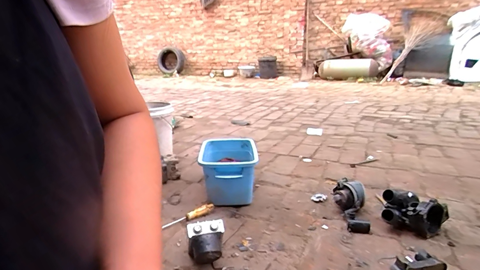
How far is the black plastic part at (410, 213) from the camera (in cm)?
81.5
